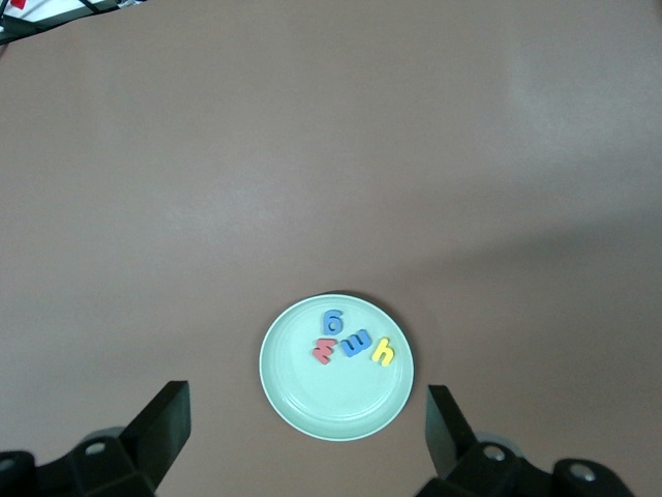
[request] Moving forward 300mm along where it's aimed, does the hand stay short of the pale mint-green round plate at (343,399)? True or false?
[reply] True.
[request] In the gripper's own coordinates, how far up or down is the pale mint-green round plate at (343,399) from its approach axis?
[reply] It's 170mm down.
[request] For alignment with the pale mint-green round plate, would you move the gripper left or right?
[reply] Right, no doubt.
